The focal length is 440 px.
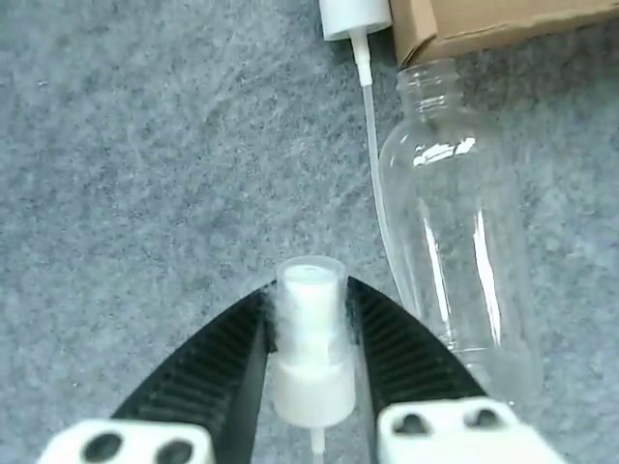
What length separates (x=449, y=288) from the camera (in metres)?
0.172

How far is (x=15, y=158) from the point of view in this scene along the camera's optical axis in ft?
0.564

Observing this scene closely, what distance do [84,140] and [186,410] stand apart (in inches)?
4.96

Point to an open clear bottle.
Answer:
(464, 261)

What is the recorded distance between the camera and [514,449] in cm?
7.0

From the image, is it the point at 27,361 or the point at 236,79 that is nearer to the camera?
the point at 236,79

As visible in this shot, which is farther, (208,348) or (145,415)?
(208,348)

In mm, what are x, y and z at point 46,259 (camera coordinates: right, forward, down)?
(-108, 180, 12)

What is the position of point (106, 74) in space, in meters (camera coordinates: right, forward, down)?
(-0.075, 0.163, -0.058)

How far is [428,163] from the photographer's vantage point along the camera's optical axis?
6.38 inches

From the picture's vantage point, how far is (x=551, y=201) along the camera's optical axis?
162mm

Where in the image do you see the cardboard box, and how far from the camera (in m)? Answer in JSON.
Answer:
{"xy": [503, 24], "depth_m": 0.115}

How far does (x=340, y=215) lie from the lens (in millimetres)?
168

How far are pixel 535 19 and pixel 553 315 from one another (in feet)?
0.365

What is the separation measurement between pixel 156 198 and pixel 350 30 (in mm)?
95

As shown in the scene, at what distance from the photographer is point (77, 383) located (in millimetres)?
192

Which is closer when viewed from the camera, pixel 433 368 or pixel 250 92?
pixel 433 368

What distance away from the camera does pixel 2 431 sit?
0.201 m
